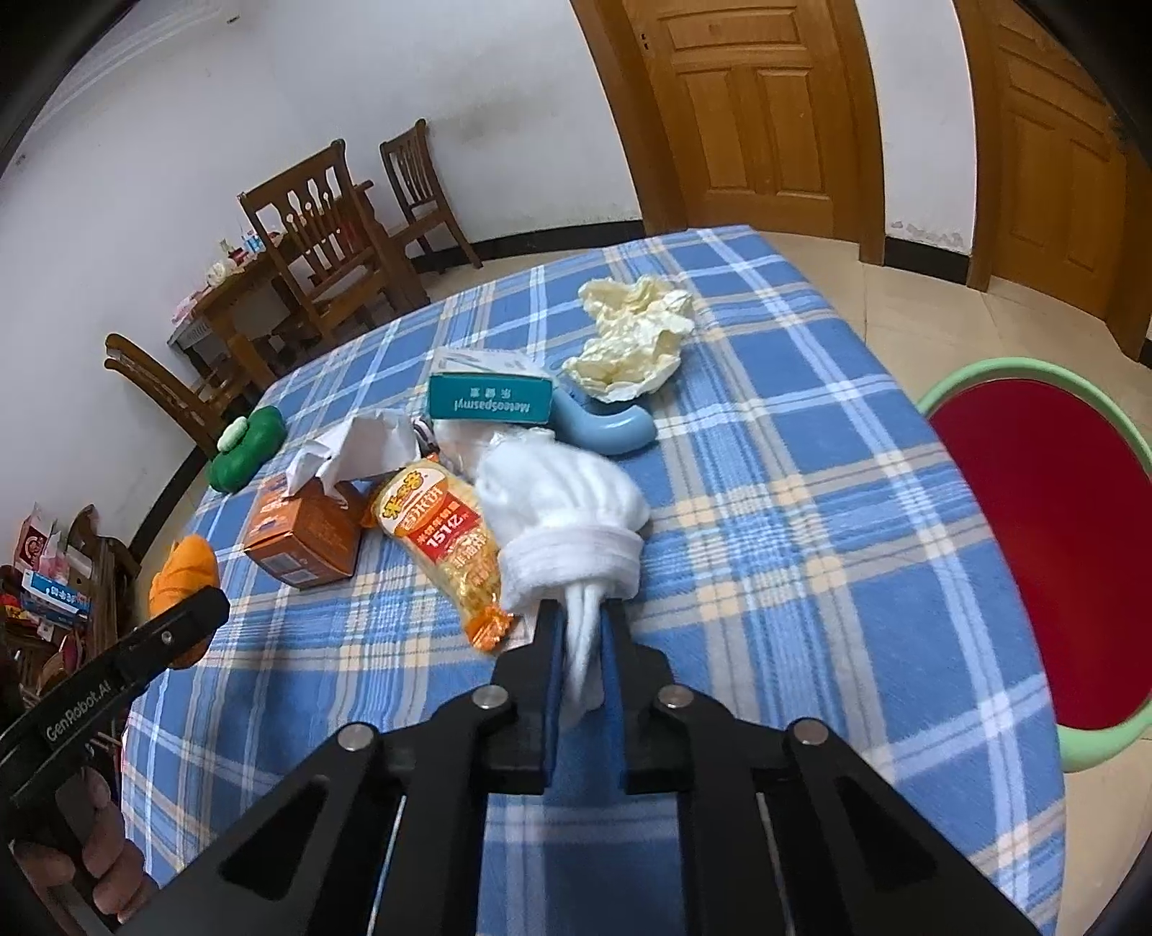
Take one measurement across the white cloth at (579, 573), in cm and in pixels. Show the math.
Actual size ≈ 4.2 cm
Opposite edges: (501, 591), (639, 560)
Size in the image = √((639 - 501)² + (591 - 560)²) = 141 px
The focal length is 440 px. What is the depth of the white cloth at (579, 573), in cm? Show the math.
Depth = focal length × actual size / size in the image = 440 × 4.2 / 141 = 13.1 cm
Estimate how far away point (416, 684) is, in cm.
15.2
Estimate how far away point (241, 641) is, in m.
0.197
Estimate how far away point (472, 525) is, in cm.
16.6
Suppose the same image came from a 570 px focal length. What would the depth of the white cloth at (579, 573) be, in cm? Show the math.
Depth = focal length × actual size / size in the image = 570 × 4.2 / 141 = 17.0 cm
